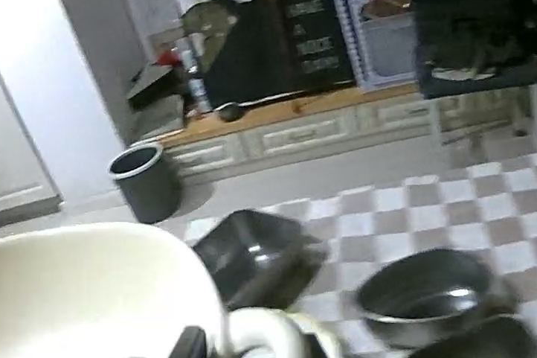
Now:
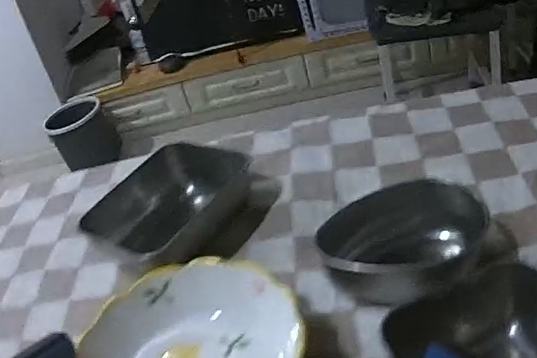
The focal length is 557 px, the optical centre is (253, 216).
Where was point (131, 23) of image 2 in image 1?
[191, 72]
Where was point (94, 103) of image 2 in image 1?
[156, 149]
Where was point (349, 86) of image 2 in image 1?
[400, 135]
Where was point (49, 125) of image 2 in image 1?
[113, 169]
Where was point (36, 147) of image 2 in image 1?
[100, 189]
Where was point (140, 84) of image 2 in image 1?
[201, 132]
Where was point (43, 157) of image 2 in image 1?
[106, 198]
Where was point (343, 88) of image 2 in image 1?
[395, 138]
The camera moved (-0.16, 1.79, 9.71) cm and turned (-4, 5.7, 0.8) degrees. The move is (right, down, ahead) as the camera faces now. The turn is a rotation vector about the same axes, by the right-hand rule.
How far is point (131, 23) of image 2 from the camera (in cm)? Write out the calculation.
In image 1: (191, 72)
Lens distortion: too large to triangulate
Depth: about 210.0 cm
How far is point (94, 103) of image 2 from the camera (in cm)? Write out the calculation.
In image 1: (156, 149)
Lens distortion: too large to triangulate
Depth: about 204.7 cm
